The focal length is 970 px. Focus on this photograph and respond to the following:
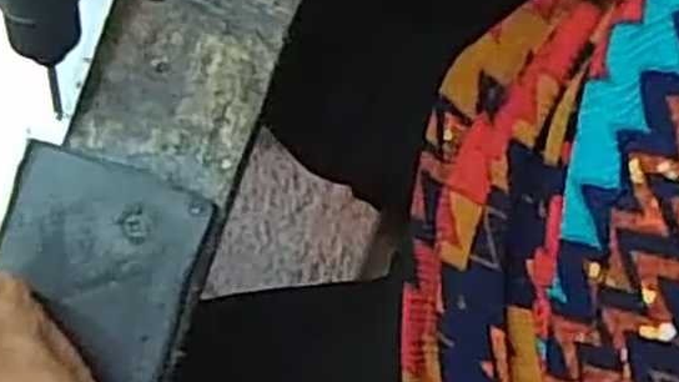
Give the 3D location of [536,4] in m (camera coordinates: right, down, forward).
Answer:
(0.070, -0.068, 0.368)

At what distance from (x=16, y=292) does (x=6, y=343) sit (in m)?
0.02

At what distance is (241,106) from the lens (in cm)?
29.1

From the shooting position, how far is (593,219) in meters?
0.29

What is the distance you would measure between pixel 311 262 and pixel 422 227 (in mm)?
595

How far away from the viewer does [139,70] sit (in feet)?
0.95

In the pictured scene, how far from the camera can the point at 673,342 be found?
25.1 cm

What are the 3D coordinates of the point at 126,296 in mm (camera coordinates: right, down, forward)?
(-58, 29, 260)

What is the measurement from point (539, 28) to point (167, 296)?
0.18 meters

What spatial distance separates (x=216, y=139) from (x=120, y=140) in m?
0.03

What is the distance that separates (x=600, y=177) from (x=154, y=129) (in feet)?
0.42

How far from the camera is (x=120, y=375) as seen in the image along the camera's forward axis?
10.00 inches

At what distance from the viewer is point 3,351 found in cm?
21.0

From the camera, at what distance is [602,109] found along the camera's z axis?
0.30 m

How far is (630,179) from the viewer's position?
0.900ft

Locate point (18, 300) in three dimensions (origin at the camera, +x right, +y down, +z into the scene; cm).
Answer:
(-7.8, 2.7, 22.6)

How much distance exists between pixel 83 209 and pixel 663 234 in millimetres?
152

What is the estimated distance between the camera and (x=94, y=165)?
0.27 m
